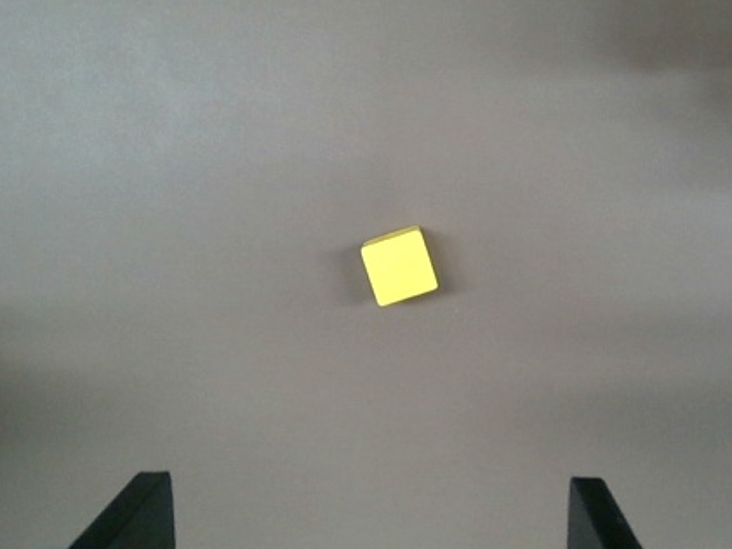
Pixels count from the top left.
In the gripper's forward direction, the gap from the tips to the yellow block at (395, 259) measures 36.7 cm.
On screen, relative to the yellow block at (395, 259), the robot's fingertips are lower.
